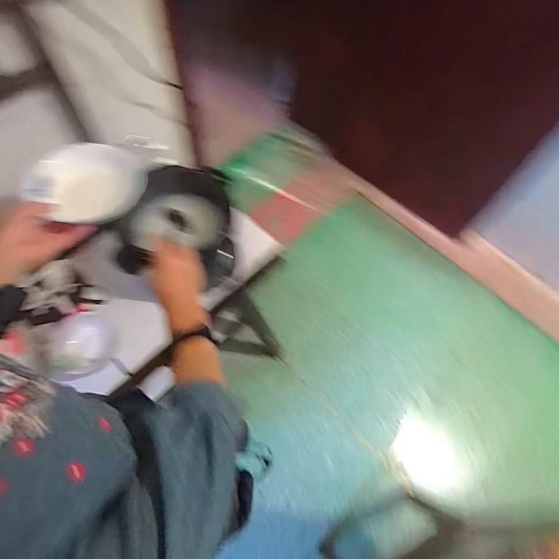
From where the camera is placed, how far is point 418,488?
1243mm

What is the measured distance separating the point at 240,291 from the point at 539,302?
4.661ft

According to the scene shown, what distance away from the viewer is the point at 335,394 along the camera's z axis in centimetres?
140.3

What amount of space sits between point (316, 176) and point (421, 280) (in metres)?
0.706

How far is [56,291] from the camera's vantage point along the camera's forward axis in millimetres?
904

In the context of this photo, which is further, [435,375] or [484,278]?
[484,278]

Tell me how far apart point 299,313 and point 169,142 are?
825mm

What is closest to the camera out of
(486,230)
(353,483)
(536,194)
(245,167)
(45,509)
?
(45,509)

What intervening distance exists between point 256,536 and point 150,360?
0.796 metres

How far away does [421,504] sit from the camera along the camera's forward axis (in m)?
1.206

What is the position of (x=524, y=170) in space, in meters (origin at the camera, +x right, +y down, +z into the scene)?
(0.947, -0.422, 1.413)

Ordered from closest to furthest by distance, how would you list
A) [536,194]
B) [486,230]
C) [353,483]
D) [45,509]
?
[45,509] → [353,483] → [536,194] → [486,230]

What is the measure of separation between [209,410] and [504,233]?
1.620m

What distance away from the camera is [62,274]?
923 millimetres

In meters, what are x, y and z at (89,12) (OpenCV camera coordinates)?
(-0.337, -0.473, 0.647)

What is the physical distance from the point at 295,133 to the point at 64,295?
4.557ft

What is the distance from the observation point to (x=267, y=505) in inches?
48.56

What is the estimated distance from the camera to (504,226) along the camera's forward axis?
154.3cm

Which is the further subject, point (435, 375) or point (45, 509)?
point (435, 375)

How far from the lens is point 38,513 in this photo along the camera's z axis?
19.9 centimetres

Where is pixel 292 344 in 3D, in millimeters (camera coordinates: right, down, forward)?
(51, 259, 1447)

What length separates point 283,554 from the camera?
117.2 cm
